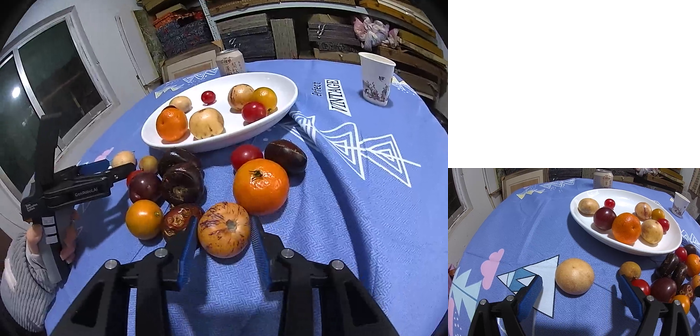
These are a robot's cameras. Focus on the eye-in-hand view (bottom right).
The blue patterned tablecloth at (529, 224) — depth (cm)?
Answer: ~21.8 cm
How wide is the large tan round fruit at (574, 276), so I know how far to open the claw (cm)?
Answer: ~4.4 cm
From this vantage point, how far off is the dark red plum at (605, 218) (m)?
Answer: ~0.160 m
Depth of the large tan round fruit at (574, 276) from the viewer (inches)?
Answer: ~4.2 in
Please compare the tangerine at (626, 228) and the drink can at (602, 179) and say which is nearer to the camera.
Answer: the tangerine
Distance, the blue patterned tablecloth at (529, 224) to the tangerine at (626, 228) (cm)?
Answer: ~19.7 cm
